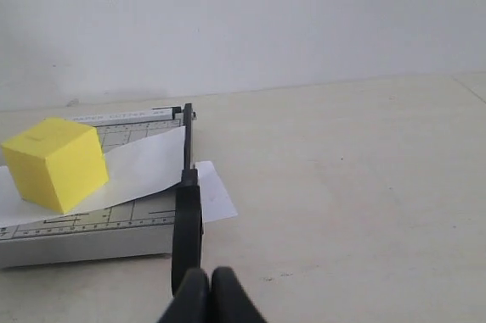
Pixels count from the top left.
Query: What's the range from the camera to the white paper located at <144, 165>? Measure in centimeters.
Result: Roughly 43.6 cm
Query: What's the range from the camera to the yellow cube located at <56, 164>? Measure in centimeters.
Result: Roughly 36.4 cm
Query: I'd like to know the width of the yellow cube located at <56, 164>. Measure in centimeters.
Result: Roughly 8.8 cm
